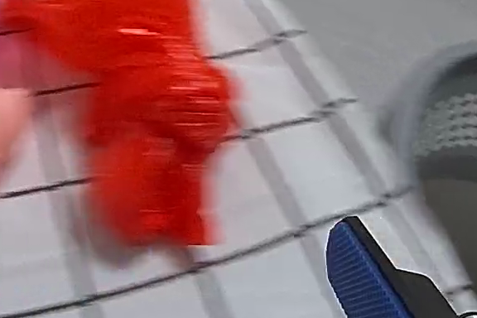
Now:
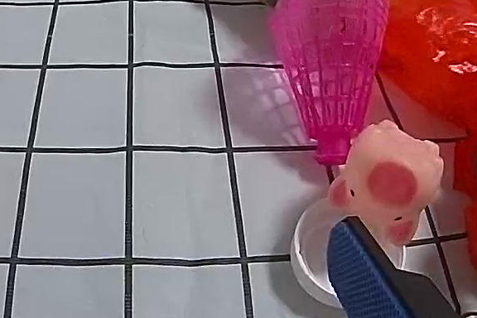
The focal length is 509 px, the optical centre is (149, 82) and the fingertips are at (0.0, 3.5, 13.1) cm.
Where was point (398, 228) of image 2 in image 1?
out of view
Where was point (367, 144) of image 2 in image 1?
out of view
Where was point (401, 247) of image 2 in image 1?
out of view
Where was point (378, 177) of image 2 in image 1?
out of view
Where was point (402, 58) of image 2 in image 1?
[38, 18]
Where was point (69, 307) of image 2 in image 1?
out of view
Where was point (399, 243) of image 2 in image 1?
out of view
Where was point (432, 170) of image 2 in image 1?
out of view
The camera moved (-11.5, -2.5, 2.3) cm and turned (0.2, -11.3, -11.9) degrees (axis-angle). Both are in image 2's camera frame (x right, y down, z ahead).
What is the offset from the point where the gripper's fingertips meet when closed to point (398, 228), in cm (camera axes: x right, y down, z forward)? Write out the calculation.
Same point in image 1: out of view, so can't triangulate
Depth ≈ 14.6 cm
Right of the camera ≈ 8.1 cm
Down from the camera ≈ 4.7 cm
Offset = (right, down, depth) - fingertips = (8.1, 4.7, 14.6) - (0.0, 3.5, 13.1) = (8.1, 1.2, 1.5) cm
Is that point where the fingertips would close? no
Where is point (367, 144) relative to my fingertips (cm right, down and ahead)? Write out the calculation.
Same point in image 1: out of view, so can't triangulate
Depth ≈ 14.9 cm
Right of the camera ≈ 6.9 cm
Down from the camera ≈ 2.0 cm
Offset = (right, down, depth) - fingertips = (6.9, 2.0, 14.9) - (0.0, 3.5, 13.1) = (6.9, -1.5, 1.8) cm
Is that point where the fingertips would close? no
